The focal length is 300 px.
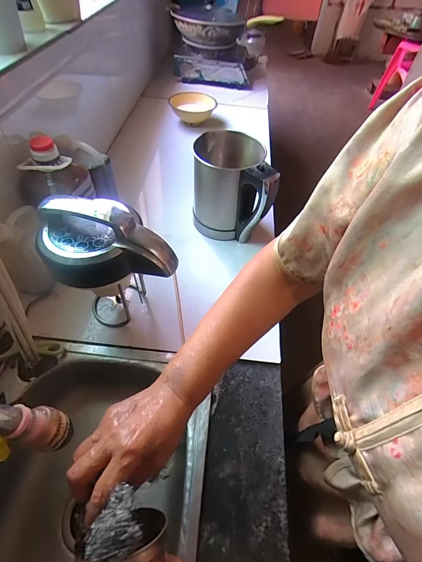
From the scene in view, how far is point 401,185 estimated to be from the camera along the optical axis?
0.679 ft

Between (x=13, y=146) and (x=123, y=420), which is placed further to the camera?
(x=13, y=146)

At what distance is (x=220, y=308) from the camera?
365 mm

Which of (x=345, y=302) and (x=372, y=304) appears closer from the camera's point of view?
(x=372, y=304)

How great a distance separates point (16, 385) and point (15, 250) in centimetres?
24.6

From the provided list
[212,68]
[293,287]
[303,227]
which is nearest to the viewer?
[303,227]

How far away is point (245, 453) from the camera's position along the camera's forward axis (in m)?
0.494

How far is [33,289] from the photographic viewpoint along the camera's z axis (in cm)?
62.7

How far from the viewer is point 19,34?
0.608 m

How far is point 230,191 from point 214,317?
40.7 cm

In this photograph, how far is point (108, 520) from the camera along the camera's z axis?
234 mm

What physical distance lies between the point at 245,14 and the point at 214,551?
216.2 cm

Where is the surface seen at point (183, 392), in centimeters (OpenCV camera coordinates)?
(-3.0, 12.3, 32.8)

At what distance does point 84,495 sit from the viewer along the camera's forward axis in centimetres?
28.6

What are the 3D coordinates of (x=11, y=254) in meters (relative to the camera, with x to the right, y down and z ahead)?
(-0.370, -0.048, 0.551)

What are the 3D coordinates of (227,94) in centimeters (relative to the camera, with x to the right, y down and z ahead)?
(7.4, -84.4, 134.5)

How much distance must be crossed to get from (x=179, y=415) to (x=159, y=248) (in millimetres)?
266

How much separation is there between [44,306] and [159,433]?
1.541 feet

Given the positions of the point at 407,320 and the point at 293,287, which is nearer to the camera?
the point at 407,320

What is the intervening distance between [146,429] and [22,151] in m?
0.742

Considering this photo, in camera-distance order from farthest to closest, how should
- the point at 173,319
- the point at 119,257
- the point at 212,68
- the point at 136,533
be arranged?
1. the point at 212,68
2. the point at 173,319
3. the point at 119,257
4. the point at 136,533

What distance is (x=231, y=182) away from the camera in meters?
0.656

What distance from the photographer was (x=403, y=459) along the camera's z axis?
0.204m
